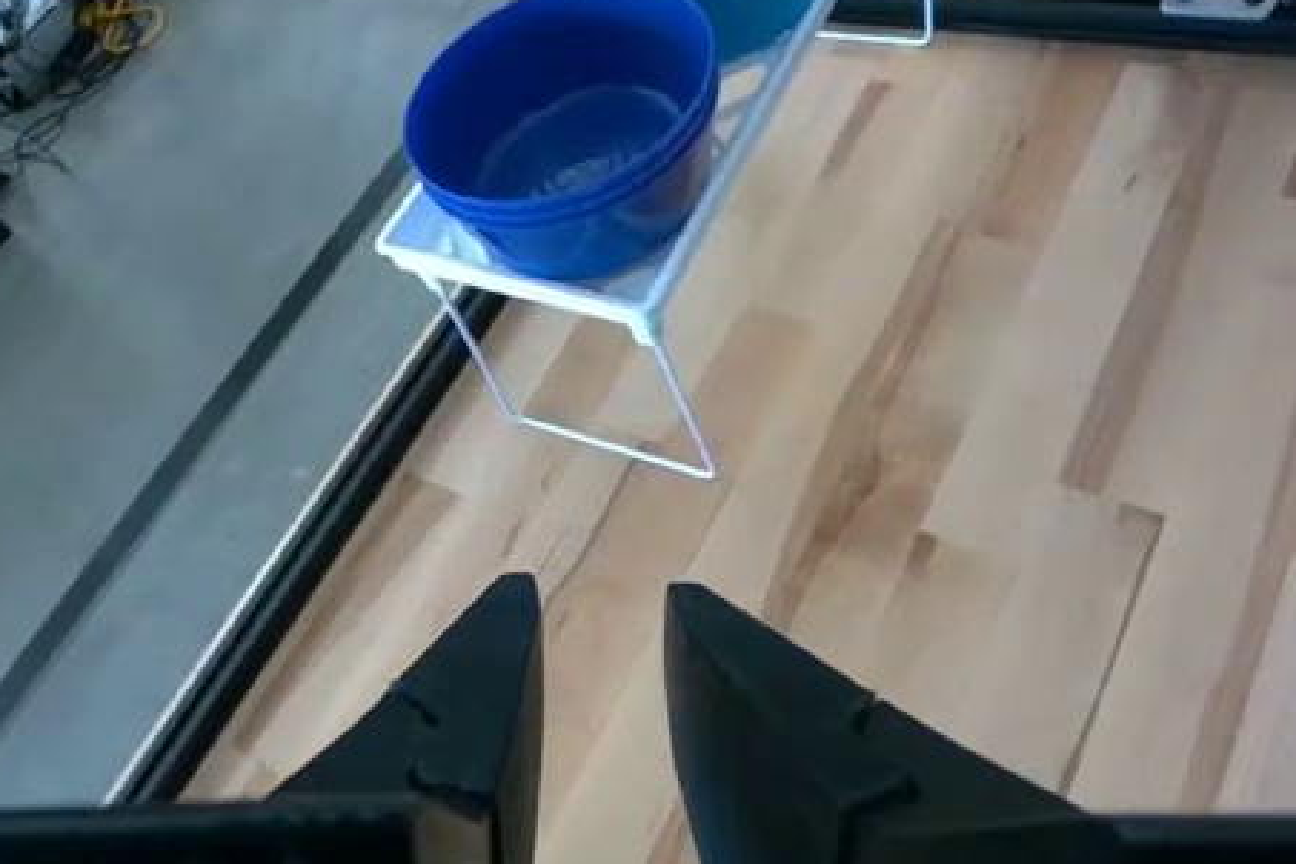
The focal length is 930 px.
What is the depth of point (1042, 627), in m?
0.383
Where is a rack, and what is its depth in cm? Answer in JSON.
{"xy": [424, 244], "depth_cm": 39.2}
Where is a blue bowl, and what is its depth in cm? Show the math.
Position in the image: (559, 144)
Opposite edges: (407, 130), (710, 130)
Span in the image = 710 - 407 = 303 px
Actual span ≈ 11.7 cm
Distance from the camera = focal length · actual span / span in the image = 930 · 11.7 / 303 = 35.9 cm
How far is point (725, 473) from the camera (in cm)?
46.8
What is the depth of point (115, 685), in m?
1.598
